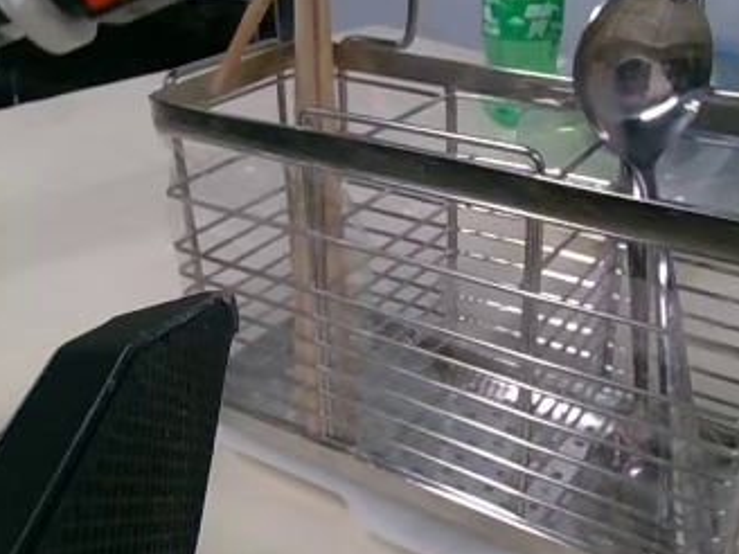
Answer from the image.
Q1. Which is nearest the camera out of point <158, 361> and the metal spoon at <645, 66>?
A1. point <158, 361>

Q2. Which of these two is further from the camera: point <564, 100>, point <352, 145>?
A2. point <564, 100>

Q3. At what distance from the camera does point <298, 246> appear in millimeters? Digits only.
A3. 283

